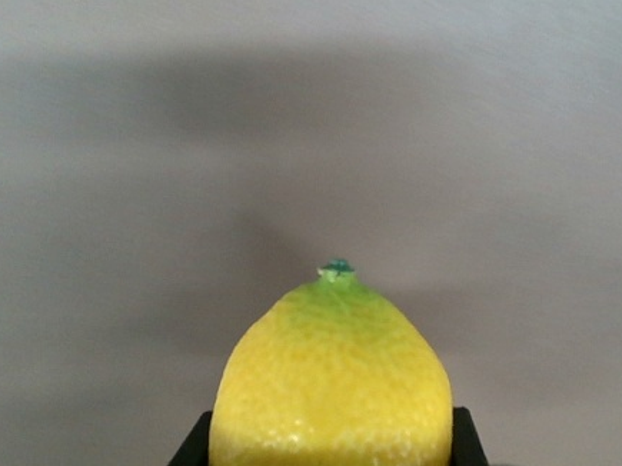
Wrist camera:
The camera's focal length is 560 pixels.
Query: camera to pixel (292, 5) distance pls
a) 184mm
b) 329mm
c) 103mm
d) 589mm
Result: a) 184mm
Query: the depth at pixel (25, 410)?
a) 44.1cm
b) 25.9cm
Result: b) 25.9cm
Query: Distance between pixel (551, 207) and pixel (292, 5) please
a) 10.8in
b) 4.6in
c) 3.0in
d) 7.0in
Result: b) 4.6in
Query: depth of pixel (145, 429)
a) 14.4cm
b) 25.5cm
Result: b) 25.5cm
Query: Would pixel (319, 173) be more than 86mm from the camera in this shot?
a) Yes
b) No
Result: a) Yes
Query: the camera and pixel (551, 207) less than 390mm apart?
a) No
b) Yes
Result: b) Yes
